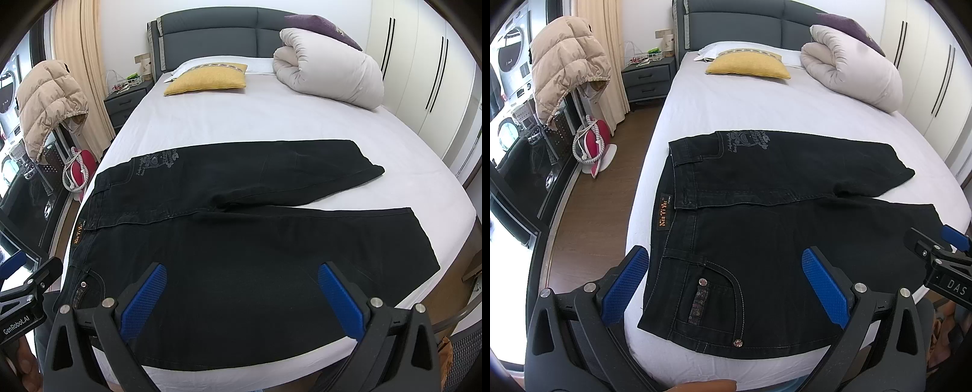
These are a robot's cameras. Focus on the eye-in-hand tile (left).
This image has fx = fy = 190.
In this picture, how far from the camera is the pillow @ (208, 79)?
about 75.1 cm

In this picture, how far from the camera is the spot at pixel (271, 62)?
about 123.0 cm

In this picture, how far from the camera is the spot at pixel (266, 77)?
about 102.5 cm

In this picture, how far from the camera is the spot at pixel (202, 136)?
about 50.5 cm

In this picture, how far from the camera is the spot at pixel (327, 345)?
about 18.3 cm

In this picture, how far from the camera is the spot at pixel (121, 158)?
about 44.4 cm

